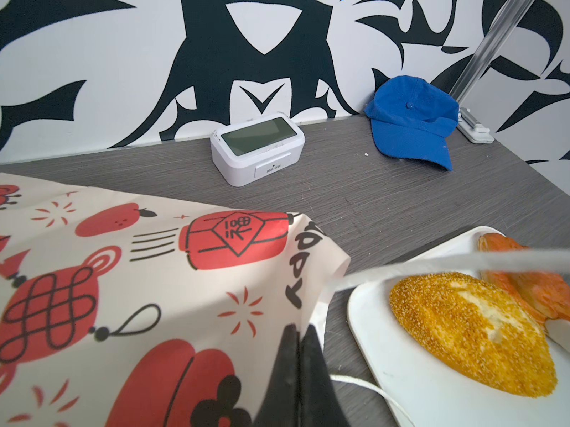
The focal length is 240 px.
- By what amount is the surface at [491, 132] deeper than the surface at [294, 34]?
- Close to 23.7 centimetres.
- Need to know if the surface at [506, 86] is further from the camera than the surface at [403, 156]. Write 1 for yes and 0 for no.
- 1
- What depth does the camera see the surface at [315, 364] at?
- Roughly 7.5 centimetres.
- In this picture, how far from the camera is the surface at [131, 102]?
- About 35.8 centimetres.
